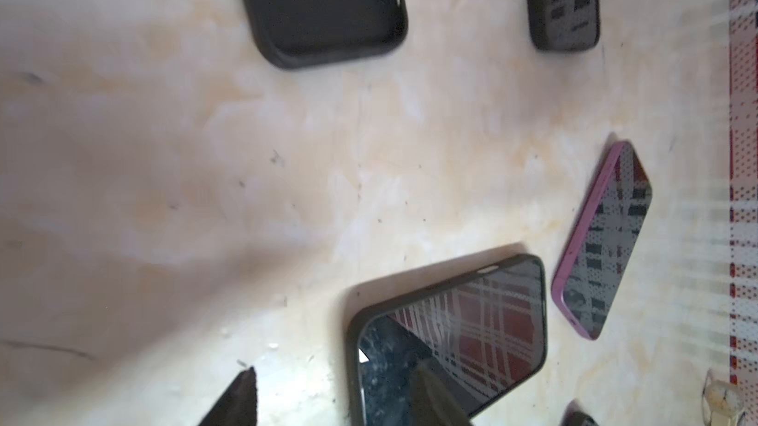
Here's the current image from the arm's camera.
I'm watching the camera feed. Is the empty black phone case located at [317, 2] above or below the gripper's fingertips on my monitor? above
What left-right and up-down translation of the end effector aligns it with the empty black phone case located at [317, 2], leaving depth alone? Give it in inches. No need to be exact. left: 0, up: 4
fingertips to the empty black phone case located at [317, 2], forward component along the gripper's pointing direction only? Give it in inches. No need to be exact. 4
